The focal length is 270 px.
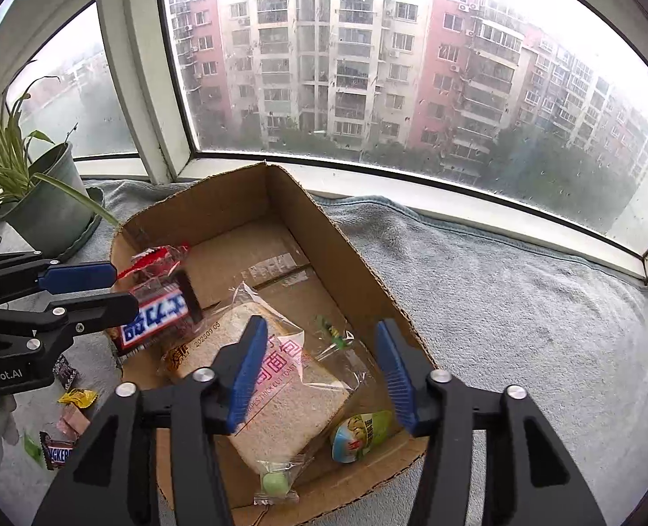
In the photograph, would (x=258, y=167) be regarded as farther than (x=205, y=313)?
Yes

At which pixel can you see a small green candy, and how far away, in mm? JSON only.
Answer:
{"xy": [273, 482], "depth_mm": 112}

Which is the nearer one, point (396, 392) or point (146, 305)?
point (396, 392)

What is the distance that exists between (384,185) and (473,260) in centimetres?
12.8

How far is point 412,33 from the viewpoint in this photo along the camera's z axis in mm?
166

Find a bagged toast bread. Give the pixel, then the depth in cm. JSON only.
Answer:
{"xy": [273, 373], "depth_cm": 14.7}

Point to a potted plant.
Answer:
(46, 197)

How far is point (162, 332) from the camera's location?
14.7 cm

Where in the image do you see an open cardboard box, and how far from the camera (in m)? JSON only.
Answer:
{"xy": [282, 206], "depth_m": 0.259}

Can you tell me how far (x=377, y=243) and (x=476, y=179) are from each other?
0.490ft

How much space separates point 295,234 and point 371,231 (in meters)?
0.075

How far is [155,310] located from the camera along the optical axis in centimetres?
14.9

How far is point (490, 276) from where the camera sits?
24.4cm

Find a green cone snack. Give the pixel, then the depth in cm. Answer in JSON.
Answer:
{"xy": [361, 434], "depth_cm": 13.9}

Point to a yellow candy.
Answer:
[76,397]

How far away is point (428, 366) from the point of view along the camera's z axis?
7.9 centimetres

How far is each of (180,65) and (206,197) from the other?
0.177 m

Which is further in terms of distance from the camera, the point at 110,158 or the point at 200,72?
the point at 110,158

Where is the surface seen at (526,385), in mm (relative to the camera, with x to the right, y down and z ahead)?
(183, 112, 175)

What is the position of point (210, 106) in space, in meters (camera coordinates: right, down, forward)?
(-0.135, -0.186, 0.264)

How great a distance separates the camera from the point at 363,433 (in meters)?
0.139

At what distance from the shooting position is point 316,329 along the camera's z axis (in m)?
0.209

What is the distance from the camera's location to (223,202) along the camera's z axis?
0.245 metres
